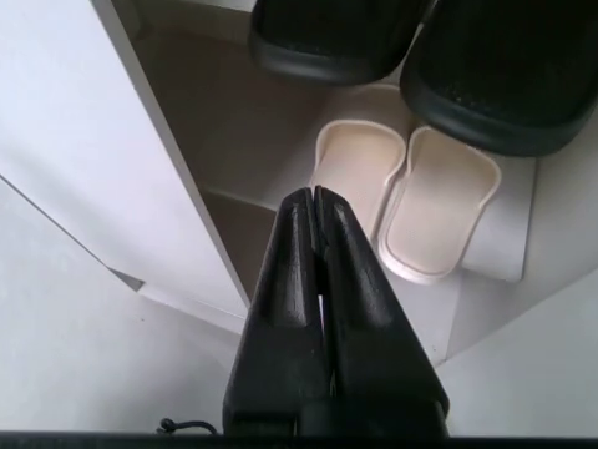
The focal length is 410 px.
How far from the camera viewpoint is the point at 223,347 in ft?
2.32

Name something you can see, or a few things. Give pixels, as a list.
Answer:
- black slippers (486, 62)
- white slippers (411, 198)

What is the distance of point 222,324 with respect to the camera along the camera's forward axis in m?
0.72

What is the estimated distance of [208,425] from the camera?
649 mm

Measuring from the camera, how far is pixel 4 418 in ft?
2.25
